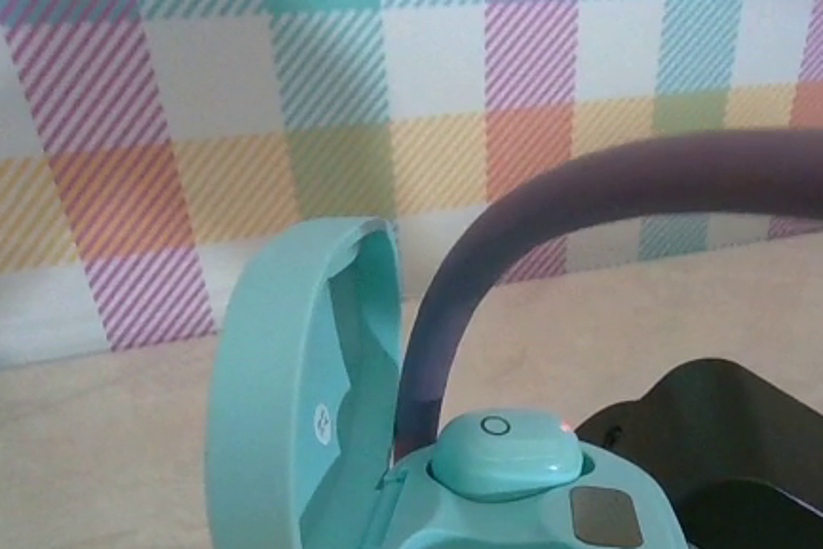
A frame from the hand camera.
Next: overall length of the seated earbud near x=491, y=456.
Roughly 0.8 inches

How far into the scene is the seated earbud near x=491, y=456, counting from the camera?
Roughly 3.8 inches

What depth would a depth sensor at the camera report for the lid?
Roughly 2.4 inches

